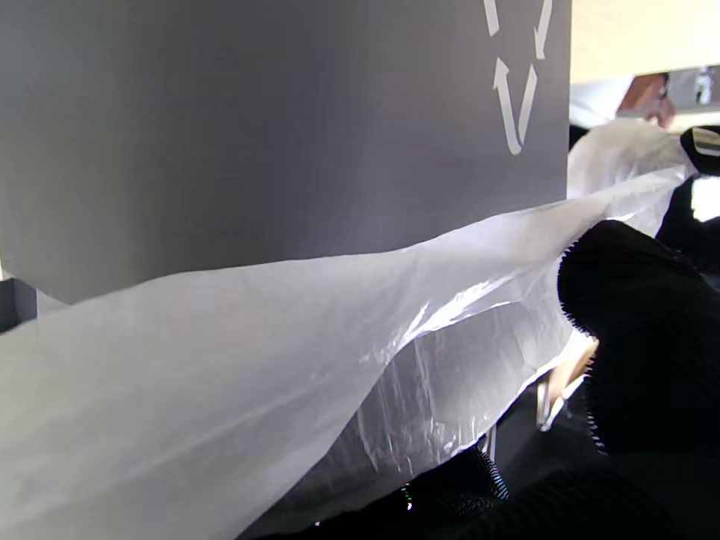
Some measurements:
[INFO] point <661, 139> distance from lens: 20.4 cm
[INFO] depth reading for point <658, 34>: 55.1 cm
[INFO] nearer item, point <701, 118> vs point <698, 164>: point <698, 164>
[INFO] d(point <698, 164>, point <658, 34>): 52.1 cm
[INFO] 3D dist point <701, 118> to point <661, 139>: 157.4 cm
